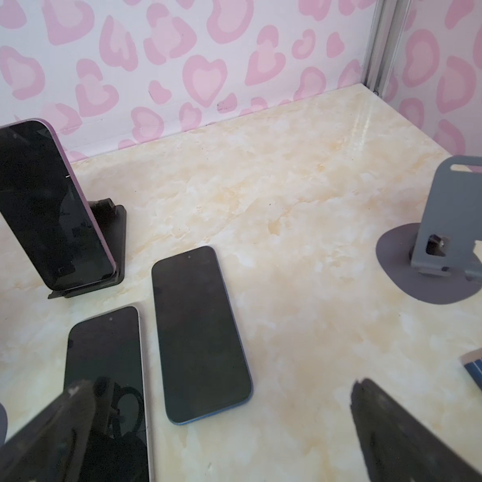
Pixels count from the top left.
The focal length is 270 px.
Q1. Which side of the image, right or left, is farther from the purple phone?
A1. right

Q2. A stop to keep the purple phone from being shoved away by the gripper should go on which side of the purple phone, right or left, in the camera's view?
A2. left

